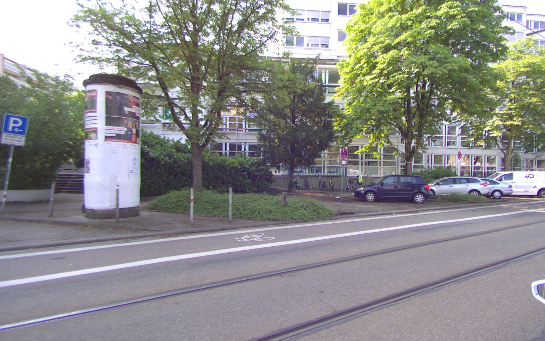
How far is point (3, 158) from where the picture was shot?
11.4m

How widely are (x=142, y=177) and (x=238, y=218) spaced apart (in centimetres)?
328

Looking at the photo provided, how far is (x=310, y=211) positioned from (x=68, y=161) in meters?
10.7

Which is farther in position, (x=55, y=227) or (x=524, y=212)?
(x=524, y=212)

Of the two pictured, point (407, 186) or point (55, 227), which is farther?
point (407, 186)

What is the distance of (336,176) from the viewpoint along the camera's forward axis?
24.9 meters

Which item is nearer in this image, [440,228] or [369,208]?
[440,228]

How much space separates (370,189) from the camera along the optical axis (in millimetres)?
16086

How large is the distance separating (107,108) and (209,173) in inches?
223

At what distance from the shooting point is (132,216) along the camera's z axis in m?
8.52

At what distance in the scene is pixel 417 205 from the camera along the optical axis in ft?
42.2

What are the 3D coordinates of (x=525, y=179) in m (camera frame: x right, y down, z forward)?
(19.45, 0.48, 21.65)

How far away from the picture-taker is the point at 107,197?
1296 centimetres

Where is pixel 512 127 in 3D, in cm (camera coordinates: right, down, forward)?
(2111, -388, 2483)

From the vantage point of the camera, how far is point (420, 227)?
7762 millimetres

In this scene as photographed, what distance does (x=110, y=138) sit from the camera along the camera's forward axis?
1378 centimetres

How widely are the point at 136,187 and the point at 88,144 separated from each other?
15.7ft

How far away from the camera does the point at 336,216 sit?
10.2 meters

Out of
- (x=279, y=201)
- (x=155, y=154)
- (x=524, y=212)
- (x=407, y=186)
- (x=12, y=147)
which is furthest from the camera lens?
(x=407, y=186)

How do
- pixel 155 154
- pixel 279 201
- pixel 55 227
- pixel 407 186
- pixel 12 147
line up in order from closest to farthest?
pixel 55 227, pixel 155 154, pixel 279 201, pixel 12 147, pixel 407 186

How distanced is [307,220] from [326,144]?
9648 millimetres

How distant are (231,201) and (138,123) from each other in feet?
13.1

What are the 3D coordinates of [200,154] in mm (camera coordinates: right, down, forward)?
(-4311, -1014, 16224)
